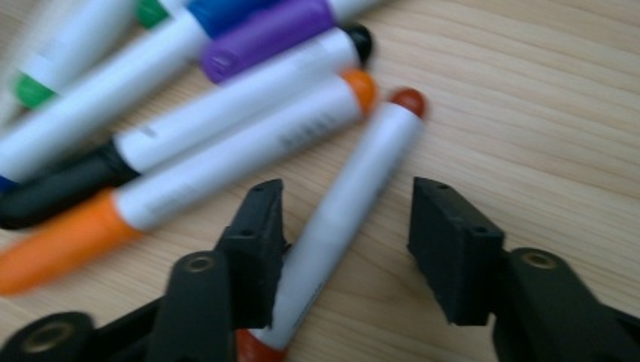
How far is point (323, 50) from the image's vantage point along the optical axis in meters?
0.107

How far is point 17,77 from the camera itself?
4.34 inches

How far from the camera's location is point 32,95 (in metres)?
0.110

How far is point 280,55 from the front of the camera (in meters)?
0.110

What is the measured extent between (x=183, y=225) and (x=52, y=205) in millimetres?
39

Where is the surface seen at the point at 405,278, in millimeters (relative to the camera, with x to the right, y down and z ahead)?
(28, 32, 107)

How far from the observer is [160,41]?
0.110 meters

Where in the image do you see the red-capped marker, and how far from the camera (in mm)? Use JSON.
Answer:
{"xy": [343, 219], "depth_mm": 98}

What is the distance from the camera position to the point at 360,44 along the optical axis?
10.9 cm

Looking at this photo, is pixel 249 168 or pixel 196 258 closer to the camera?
pixel 196 258

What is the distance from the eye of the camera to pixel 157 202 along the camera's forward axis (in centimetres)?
9.9

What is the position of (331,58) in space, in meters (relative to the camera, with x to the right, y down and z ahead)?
(0.004, -0.040, 0.106)

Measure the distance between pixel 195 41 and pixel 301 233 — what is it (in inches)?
2.90

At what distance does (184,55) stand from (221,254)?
7.7 cm

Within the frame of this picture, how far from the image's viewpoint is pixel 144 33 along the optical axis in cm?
12.1

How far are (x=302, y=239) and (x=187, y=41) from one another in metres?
0.076

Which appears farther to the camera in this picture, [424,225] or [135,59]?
[135,59]

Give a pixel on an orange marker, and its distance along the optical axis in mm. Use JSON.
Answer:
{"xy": [228, 160], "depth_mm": 101}
